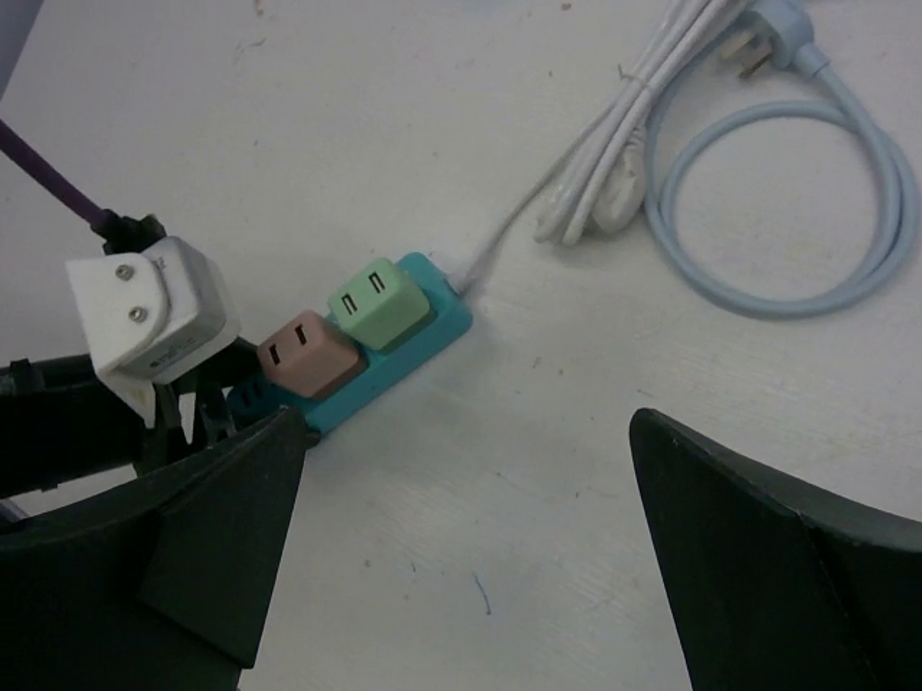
To lose sight of the beige cube socket as quickly as possible by panning, which way should the camera go, right or left?
Right.
Which way should the camera turn, left or right, for the beige cube socket to still be visible after whatever is at the centre of the current view has left the frame?
Left.
